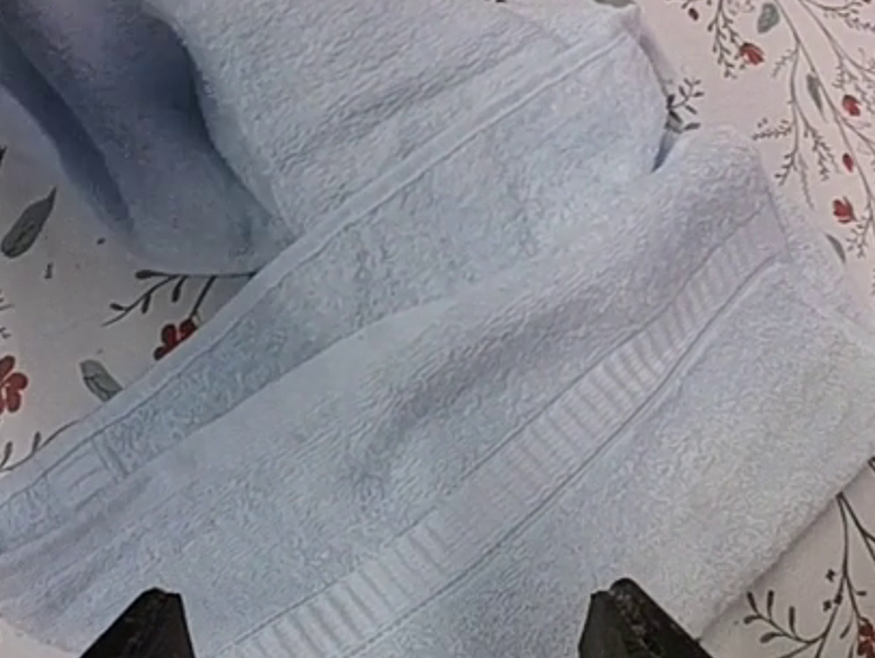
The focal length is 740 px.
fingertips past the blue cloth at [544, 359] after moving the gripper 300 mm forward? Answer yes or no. yes
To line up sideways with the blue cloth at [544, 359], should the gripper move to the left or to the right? right
